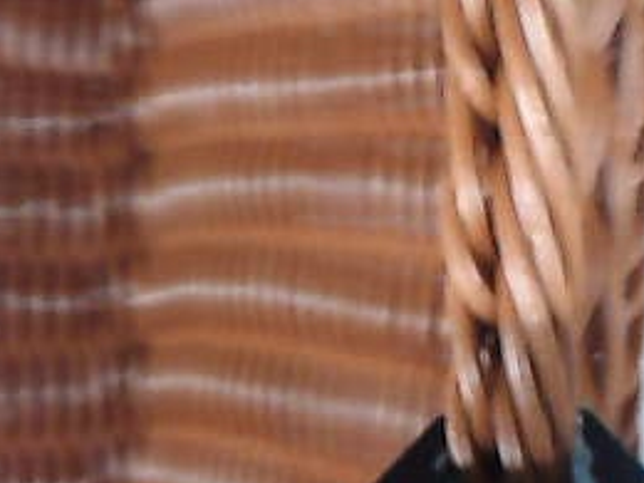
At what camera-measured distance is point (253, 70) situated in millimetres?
257

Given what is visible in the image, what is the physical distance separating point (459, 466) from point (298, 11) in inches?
6.06

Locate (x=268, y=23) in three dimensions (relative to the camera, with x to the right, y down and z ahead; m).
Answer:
(-0.012, -0.049, 0.254)

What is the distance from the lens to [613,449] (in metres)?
0.12

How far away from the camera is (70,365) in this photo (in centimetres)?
27.7

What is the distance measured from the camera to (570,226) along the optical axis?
111mm

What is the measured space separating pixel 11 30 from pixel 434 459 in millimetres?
189

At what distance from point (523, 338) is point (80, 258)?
185 millimetres

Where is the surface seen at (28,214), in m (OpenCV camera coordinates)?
(-0.066, -0.006, 0.274)

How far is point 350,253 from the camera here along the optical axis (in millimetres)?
237

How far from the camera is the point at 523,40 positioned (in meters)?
0.11

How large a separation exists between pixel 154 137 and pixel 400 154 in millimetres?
77

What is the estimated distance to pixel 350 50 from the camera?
0.24 m

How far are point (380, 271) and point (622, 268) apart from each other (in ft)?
0.30

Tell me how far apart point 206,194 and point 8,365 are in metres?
0.06

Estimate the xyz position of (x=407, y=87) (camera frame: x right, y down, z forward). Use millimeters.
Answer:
(17, -31, 228)

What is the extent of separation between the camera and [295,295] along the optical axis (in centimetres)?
24.7

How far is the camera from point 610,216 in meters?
0.14
